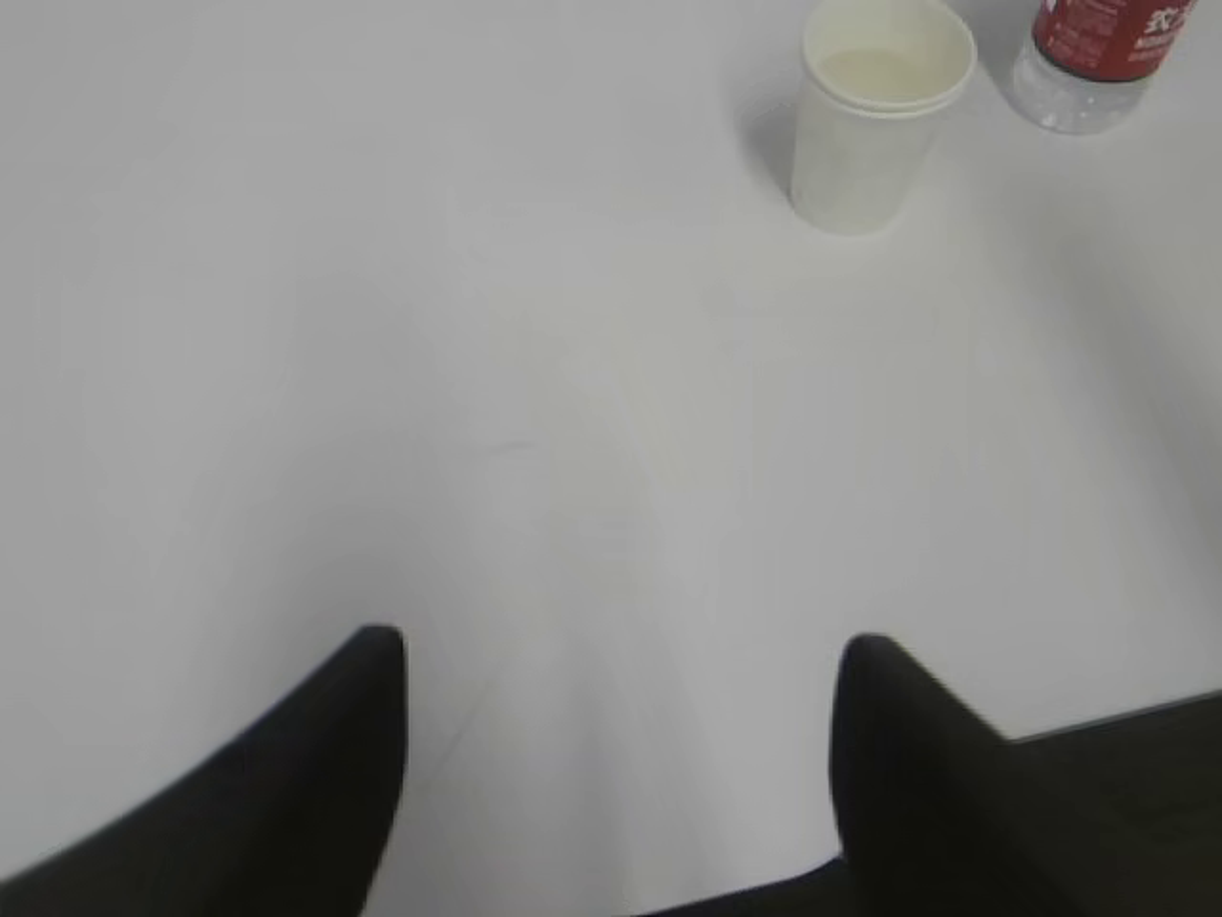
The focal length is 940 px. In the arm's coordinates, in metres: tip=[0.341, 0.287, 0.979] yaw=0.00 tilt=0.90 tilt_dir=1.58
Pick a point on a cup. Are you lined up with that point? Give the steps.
Cup: pixel (879, 117)
Going straight down, the gripper lands at: (627, 865)
Offset right in the image ≈ 0.098 m
Offset up in the image ≈ 0.256 m
Image right, in the arm's axes = (cos(yaw), sin(yaw)) = (cos(0.00), sin(0.00)) = (1.000, 0.000)
Image up, in the arm's axes = (-sin(yaw), cos(yaw)) = (0.000, 1.000)
Move = offset right · image right + offset up · image up = 0.098 · (1.000, 0.000) + 0.256 · (0.000, 1.000) = (0.098, 0.256) m
Target = tip + move = (0.341, 0.287) + (0.098, 0.256) = (0.439, 0.543) m
Length of the move = √(0.098² + 0.256²) = 0.274 m
Lined up (within 0.02 m)? 0.274 ≥ 0.02, so no
